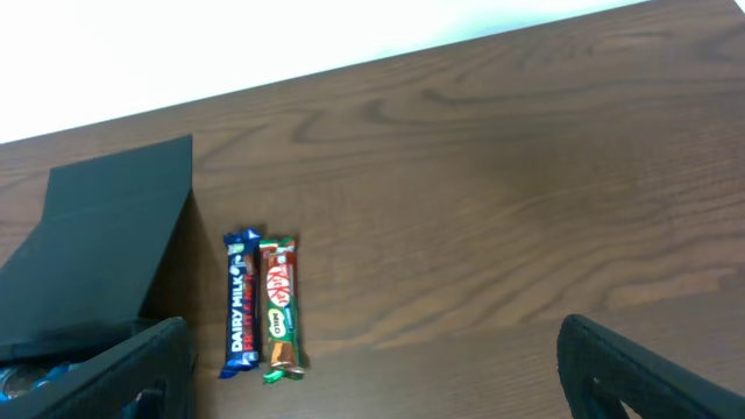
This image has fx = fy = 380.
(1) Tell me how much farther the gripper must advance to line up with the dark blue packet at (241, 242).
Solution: Around 0.280 m forward.
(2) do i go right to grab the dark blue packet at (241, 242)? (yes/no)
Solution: no
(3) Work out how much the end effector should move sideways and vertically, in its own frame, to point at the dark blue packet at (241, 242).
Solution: Shift 0.139 m left and 0.131 m down.
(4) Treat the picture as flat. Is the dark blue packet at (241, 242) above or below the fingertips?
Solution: In the picture, the dark blue packet at (241, 242) is above the fingertips.
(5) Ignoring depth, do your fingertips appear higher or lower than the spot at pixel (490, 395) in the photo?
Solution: The fingertips are higher in the photo.
